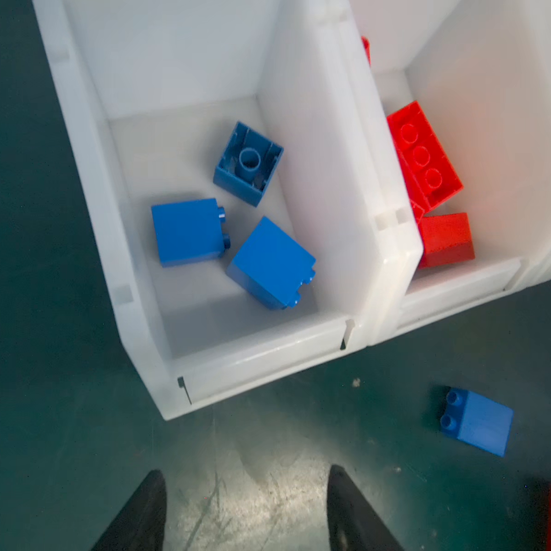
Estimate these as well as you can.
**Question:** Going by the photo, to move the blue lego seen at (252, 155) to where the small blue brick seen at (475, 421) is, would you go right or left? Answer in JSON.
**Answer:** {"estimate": "right"}

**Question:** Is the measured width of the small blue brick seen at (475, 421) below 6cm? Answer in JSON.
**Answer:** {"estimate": true}

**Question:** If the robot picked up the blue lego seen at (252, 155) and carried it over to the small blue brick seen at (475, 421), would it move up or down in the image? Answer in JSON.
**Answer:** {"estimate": "down"}

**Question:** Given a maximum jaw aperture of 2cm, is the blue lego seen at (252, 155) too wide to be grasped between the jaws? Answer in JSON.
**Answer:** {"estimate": true}

